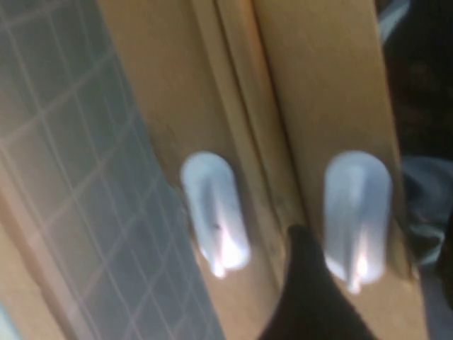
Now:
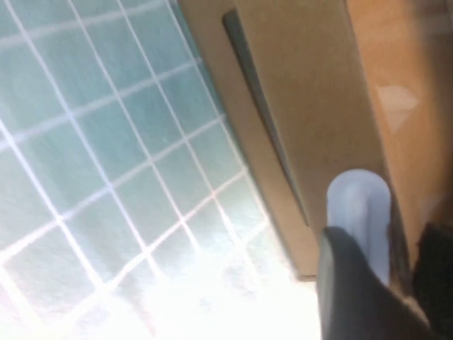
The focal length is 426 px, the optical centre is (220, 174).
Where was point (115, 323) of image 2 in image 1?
out of view
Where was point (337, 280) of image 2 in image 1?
on the gripper
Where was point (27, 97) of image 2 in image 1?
out of view
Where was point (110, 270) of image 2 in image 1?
out of view
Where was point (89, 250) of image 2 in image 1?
out of view
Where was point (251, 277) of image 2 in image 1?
out of view
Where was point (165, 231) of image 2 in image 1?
out of view
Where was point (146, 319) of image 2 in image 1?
out of view
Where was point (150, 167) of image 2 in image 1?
out of view
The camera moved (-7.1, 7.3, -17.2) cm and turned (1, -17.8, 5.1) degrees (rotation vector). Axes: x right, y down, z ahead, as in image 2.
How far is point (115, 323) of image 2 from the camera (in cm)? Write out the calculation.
In image 1: out of view, so can't triangulate
Estimated depth ≈ 26.0 cm
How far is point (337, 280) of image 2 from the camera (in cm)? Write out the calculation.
In image 1: it moves with the camera, so can't triangulate
Estimated depth ≈ 8.4 cm
